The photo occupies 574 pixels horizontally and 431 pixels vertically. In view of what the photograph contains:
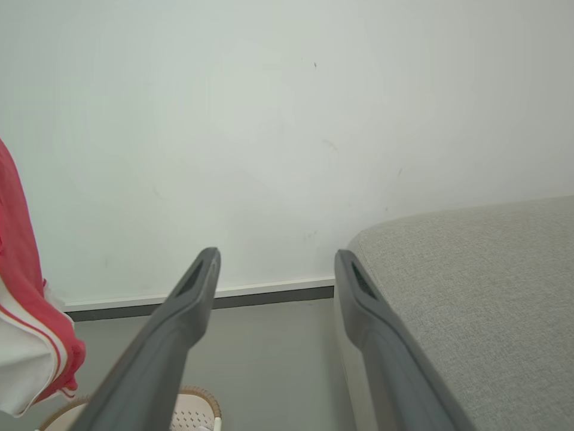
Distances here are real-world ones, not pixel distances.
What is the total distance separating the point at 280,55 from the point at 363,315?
638mm

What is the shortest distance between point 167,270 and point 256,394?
415 millimetres

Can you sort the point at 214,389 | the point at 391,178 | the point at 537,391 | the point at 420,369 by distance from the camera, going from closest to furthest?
the point at 420,369, the point at 537,391, the point at 214,389, the point at 391,178

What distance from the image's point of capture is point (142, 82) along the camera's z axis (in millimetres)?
623

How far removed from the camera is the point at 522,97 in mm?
643

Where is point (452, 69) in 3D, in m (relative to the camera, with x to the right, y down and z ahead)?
(0.343, -0.302, 0.623)

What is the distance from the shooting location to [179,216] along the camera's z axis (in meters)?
0.739

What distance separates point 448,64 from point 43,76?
85.3 cm

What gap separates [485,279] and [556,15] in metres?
0.636

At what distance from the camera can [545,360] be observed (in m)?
0.212

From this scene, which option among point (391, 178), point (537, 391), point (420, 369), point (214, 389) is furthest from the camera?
point (391, 178)

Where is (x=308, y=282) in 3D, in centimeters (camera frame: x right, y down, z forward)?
(6.0, 18.9, 81.4)

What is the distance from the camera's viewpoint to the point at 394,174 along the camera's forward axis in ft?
2.319

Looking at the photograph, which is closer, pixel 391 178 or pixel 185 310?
pixel 185 310

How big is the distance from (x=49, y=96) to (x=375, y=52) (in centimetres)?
69.8

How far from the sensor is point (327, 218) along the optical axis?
74.8 cm

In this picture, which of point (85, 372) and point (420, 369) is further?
point (85, 372)

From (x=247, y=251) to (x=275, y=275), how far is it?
108mm

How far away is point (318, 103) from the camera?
2.118 feet

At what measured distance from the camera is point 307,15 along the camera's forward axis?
23.03 inches

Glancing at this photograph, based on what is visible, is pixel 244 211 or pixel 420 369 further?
pixel 244 211

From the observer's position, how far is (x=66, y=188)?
0.706m

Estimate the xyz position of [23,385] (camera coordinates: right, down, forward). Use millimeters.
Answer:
(-222, 142, 219)
